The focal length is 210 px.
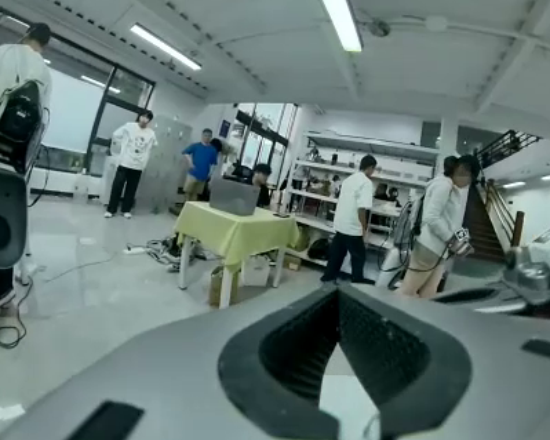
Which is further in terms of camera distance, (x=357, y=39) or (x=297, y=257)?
(x=297, y=257)

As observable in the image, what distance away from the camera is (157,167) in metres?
4.015

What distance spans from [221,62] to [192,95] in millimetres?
1991

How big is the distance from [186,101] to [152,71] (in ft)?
3.270

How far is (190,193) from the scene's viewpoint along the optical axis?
13.110 feet

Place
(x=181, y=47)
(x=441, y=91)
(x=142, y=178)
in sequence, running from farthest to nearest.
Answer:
(x=142, y=178) → (x=181, y=47) → (x=441, y=91)

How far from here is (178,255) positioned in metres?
2.363

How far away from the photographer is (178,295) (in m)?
1.767

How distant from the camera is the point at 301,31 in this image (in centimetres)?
176.9

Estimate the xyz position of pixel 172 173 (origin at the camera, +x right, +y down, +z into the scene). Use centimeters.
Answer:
(-213.4, -89.3, 426.1)

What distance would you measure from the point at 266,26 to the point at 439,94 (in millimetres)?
2499

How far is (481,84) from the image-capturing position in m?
1.340

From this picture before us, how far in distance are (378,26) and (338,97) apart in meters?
1.840

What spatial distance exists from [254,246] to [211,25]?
2.751 metres

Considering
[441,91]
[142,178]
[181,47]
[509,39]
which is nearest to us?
[509,39]

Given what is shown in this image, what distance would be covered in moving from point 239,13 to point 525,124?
4.100 metres

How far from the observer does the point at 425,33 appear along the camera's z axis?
1.122 m

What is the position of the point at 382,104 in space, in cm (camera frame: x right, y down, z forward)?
(152.4, -169.9, 246.3)

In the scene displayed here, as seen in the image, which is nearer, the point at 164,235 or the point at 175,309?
the point at 175,309

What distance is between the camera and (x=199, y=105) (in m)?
4.499

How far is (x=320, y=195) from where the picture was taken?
8.628 ft

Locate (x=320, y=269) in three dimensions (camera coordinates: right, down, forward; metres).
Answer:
(0.596, 0.691, 2.829)
